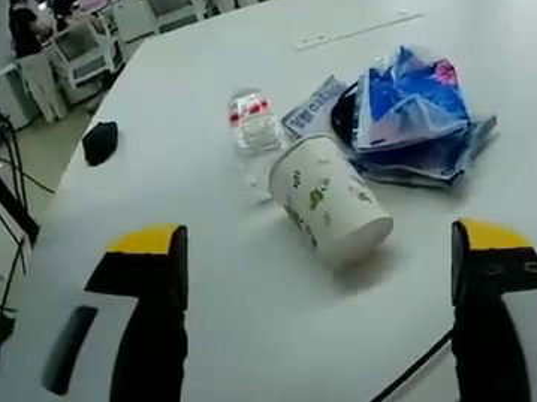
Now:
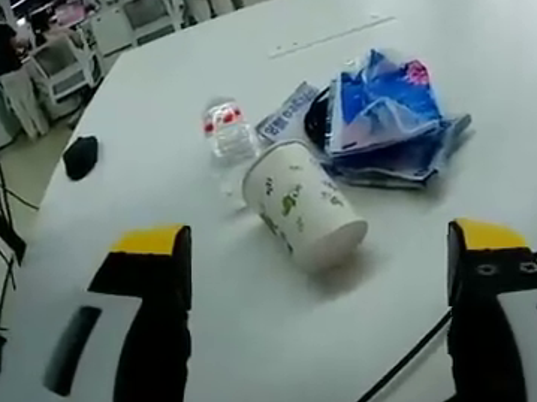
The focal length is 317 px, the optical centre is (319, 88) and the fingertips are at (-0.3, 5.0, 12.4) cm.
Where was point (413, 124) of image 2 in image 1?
[442, 123]
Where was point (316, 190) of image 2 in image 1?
[344, 185]
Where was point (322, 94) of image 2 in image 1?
[349, 89]
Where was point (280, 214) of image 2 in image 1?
[307, 208]
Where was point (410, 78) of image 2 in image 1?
[438, 77]
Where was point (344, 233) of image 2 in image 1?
[370, 230]
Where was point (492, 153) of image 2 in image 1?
[516, 155]
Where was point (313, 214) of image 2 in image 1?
[340, 209]
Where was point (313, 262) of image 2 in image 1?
[339, 257]
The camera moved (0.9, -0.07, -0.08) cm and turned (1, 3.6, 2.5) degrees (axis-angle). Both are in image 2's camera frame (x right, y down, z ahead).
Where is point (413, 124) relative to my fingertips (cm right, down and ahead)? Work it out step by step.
Match in image 1: (442, 123)
Lens distortion: small
Corrected for the turn = (442, 123) rotated by (-1, -3.6, -2.5) degrees = (421, 123)
Disparity in x = 421 - 413 = 8 px, too small to triangulate
Estimated depth: about 25.6 cm
Right of the camera: about 7.9 cm
Down from the camera: about 3.0 cm
From the fingertips = (right, down, depth) - fingertips = (7.9, 3.0, 25.6) - (-0.3, 5.0, 12.4) = (8.2, -2.0, 13.2) cm
Between the fingers? no
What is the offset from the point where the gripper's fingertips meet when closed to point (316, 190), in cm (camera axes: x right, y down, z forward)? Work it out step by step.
Match in image 1: (344, 185)
Lens distortion: too large to triangulate
Estimated depth: about 20.3 cm
Right of the camera: about -0.2 cm
Down from the camera: about 6.8 cm
From the fingertips = (right, down, depth) - fingertips = (-0.2, 6.8, 20.3) - (-0.3, 5.0, 12.4) = (0.1, 1.8, 7.9) cm
Between the fingers? no
